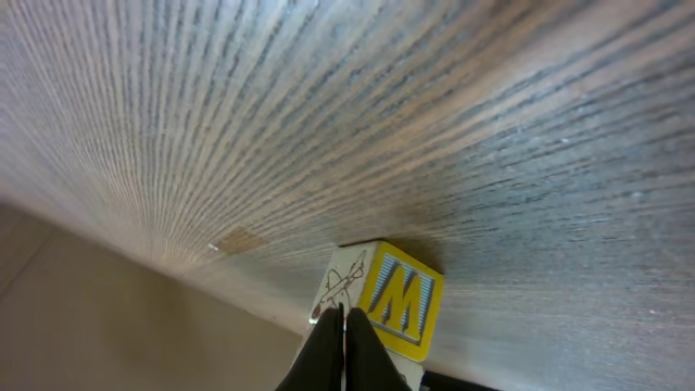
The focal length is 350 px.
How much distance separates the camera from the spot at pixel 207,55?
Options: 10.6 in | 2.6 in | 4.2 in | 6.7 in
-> 2.6 in
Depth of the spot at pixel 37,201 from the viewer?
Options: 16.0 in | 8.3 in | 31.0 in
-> 16.0 in
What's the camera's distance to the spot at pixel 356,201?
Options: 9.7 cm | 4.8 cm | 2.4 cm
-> 9.7 cm
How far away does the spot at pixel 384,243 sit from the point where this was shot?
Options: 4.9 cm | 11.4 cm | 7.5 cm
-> 11.4 cm
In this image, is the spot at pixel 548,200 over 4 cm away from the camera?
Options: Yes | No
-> Yes
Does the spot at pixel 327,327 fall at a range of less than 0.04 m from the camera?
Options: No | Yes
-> No
